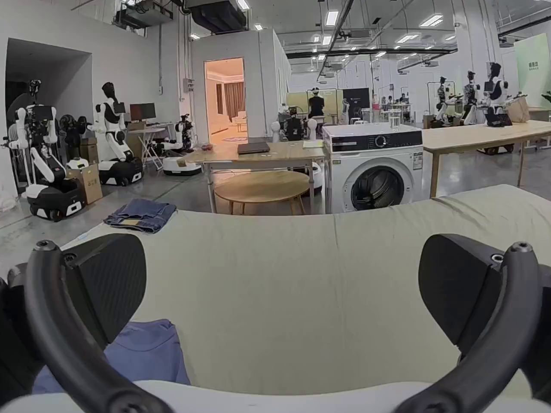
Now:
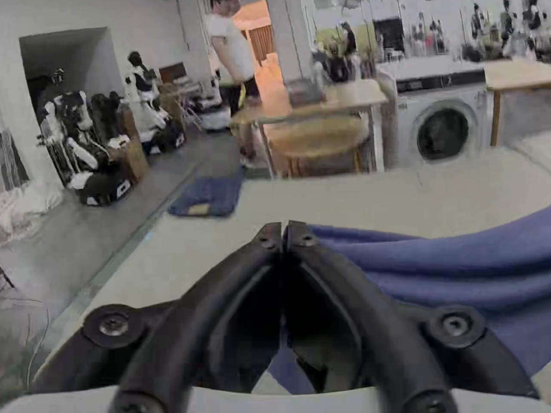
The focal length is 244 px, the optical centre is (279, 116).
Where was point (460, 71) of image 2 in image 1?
[396, 132]
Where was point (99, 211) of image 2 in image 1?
[47, 224]
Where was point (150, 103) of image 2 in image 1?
[115, 135]
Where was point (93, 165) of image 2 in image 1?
[50, 178]
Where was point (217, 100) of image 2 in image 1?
[178, 144]
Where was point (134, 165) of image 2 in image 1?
[88, 188]
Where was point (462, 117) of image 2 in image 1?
[399, 176]
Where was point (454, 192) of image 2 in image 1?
[365, 236]
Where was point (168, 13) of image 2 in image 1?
[149, 54]
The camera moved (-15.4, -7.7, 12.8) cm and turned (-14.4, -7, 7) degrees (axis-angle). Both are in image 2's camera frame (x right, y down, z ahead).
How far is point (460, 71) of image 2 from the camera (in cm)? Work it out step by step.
Match in image 1: (396, 132)
Lens distortion: too large to triangulate
Depth ≈ 108.3 cm
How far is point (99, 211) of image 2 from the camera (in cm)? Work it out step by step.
Match in image 1: (47, 224)
Lens distortion: too large to triangulate
Depth ≈ 202.3 cm
